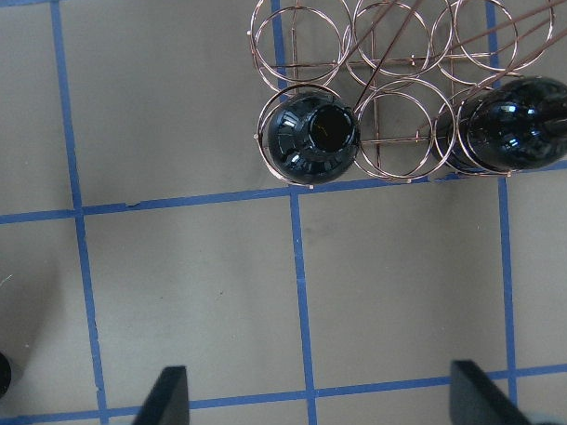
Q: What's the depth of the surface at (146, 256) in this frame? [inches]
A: 19.4 inches
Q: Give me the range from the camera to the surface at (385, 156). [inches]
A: 19.0 inches
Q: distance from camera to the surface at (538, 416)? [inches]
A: 19.9 inches
